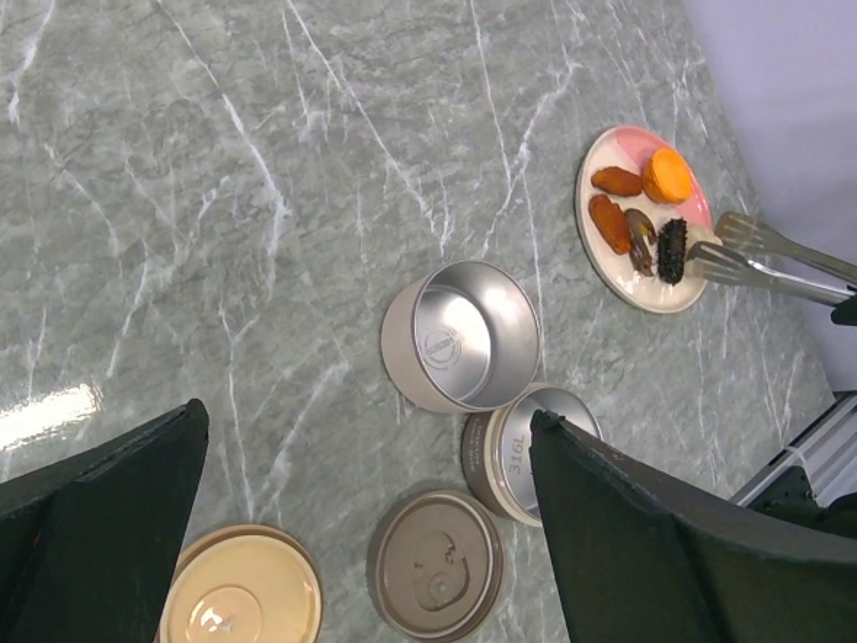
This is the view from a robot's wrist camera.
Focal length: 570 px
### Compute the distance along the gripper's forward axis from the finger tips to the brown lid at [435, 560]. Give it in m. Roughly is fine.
0.08

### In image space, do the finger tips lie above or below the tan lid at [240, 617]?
above

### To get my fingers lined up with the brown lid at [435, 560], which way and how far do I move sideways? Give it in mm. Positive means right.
+42

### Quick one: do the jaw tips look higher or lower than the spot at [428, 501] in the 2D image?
higher

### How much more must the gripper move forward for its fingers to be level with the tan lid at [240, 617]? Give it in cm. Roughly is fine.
2

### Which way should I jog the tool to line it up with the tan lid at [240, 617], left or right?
left

